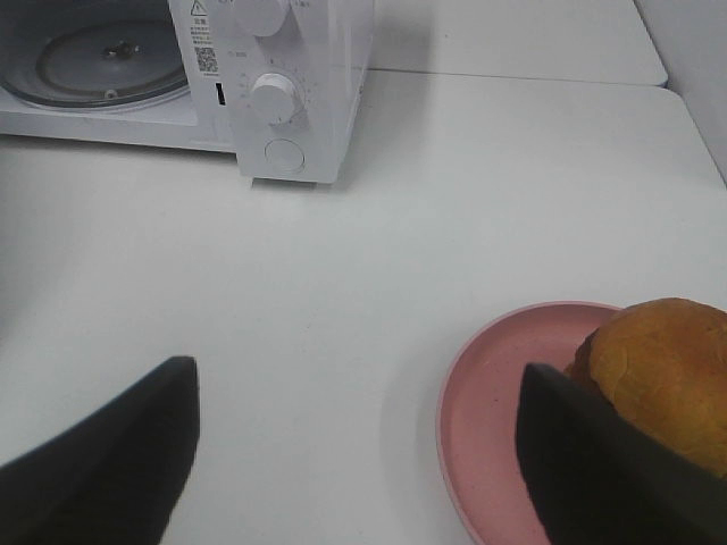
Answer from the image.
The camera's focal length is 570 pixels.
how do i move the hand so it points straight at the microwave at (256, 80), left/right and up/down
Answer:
Left 0.084 meters, then up 0.044 meters
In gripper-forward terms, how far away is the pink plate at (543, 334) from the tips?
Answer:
0.256 meters
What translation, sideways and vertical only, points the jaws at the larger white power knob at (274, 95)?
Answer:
Left 0.068 meters, then up 0.033 meters
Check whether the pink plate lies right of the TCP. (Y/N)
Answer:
Y
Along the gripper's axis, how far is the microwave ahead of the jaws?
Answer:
0.383 meters
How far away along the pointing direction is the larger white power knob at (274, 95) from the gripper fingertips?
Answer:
0.370 meters
